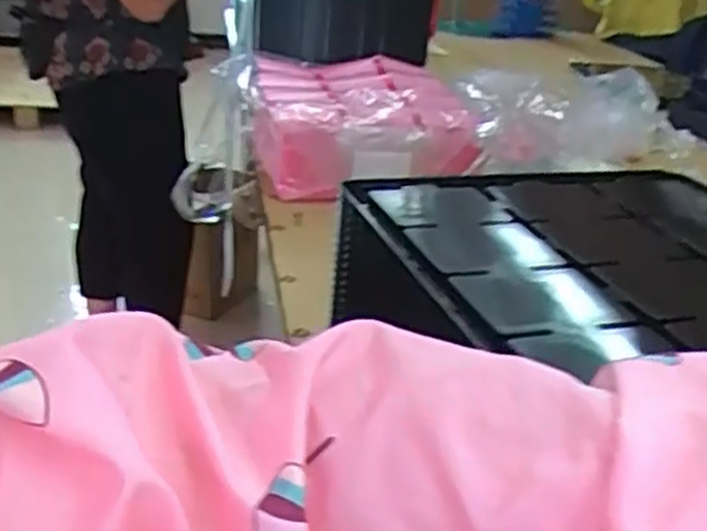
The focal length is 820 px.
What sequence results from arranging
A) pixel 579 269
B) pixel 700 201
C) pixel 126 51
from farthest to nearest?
pixel 126 51 > pixel 700 201 > pixel 579 269

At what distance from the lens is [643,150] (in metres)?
1.599

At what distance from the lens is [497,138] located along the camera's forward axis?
1.109 meters

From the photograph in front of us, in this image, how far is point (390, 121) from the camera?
114.6cm

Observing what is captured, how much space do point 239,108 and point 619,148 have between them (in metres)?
0.728

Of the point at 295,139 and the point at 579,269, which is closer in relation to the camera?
the point at 579,269

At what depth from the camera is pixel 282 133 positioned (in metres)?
1.157

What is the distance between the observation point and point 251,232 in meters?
2.132

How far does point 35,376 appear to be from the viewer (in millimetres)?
206

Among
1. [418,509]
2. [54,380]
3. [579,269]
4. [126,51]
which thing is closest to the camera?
[54,380]

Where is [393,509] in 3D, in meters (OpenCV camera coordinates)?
(0.011, 0.069, 0.232)

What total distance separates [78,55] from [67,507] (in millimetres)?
1537

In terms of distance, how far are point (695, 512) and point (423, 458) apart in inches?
2.81

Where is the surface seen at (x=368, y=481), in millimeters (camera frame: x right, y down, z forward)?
(4, 61, 233)

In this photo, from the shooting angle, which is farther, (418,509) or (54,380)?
(418,509)

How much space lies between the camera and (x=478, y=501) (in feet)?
0.733

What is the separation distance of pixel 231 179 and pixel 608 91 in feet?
3.078

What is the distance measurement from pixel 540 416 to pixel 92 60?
1.526m

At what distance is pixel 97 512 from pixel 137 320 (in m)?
0.066

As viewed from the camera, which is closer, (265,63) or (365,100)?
(365,100)

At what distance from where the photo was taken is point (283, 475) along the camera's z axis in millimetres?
220

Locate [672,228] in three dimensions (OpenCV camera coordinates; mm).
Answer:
(239, -27, 607)

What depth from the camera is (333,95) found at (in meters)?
1.226
